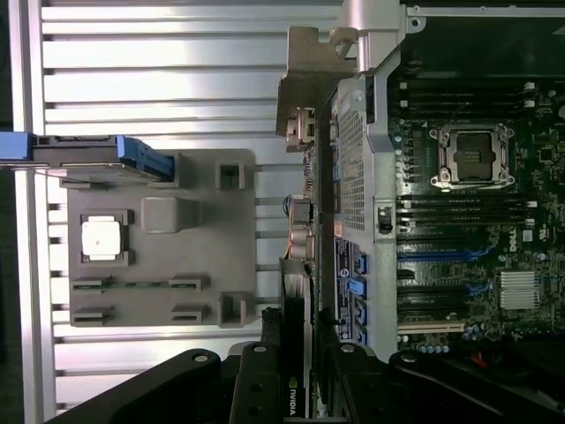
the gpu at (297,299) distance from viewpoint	5.7 inches
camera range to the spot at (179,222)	11.1 inches
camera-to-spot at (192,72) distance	16.2 inches
